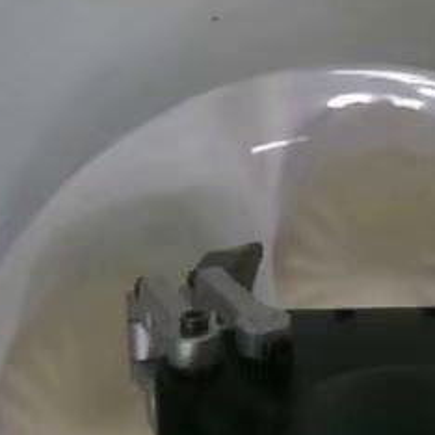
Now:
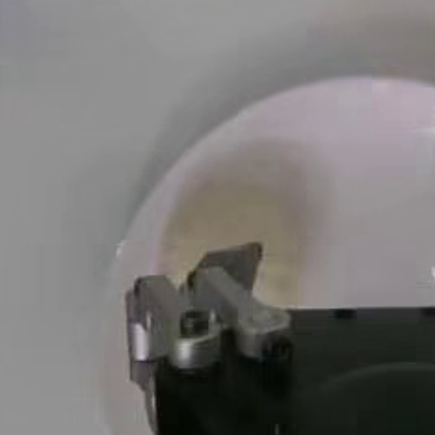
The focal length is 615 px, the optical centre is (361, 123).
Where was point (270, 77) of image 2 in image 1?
[157, 91]
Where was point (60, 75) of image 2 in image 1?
out of view
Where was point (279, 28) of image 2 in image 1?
[162, 19]
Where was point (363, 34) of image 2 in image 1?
[284, 7]
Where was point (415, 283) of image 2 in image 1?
hidden
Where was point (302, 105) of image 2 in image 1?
[196, 123]
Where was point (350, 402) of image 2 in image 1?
on the gripper
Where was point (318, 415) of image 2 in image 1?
on the gripper
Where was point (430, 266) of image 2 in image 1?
hidden
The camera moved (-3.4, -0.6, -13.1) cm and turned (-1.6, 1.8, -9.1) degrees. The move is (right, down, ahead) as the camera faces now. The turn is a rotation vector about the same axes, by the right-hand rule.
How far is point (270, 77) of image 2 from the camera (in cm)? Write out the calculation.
Same point in image 1: (157, 91)
Lens distortion: small
Corrected for the turn = (157, 91) rotated by (1.6, -1.8, 9.1) degrees = (144, 40)
Disparity in x = 144 - 270 = -126 px
Pixels from centre = 144 - 361 = -217 px
Depth = (focal length × move right - pixels from centre × move ahead) / disparity = (615 × (-3.4) - (-217) × (-13.1)) / (-126) = (-2091 - 2842.7) / (-126) = -4933.7 / (-126) = 39.2 cm
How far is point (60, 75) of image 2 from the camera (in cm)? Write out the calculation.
Same point in image 1: out of view, so can't triangulate
Depth by eye ≈ 38.4 cm
